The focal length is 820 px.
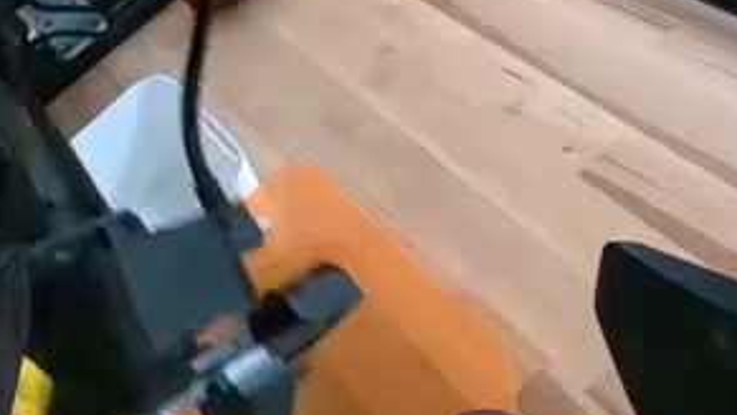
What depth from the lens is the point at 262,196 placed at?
0.479 meters

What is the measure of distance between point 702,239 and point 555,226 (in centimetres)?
7.3

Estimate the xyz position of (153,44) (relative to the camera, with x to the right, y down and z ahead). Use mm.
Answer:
(-189, -143, 696)

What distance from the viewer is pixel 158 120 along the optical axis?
556 mm

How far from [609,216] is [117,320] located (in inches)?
12.51

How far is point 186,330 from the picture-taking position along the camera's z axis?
0.236 m

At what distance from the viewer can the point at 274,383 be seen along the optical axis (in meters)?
0.281

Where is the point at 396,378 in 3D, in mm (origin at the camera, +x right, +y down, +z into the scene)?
(13, 92, 462)

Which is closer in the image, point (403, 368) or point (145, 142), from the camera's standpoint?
point (403, 368)

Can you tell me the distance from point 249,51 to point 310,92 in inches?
3.24

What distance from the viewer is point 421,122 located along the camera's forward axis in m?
0.552

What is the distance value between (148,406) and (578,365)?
0.817 feet

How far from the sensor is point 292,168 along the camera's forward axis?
474mm

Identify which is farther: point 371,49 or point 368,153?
point 371,49

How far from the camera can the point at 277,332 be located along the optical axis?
0.985 ft

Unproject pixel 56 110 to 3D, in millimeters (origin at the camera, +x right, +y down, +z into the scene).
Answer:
(-276, -86, 696)

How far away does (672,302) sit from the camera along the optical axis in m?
0.097

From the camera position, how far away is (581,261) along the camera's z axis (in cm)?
46.5

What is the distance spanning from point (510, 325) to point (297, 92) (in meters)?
0.245

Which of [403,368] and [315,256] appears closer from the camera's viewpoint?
[403,368]

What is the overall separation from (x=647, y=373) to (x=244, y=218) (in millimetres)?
163

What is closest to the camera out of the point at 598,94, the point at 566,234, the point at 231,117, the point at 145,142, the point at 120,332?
the point at 120,332

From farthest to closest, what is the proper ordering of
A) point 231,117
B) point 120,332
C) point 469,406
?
point 231,117
point 469,406
point 120,332
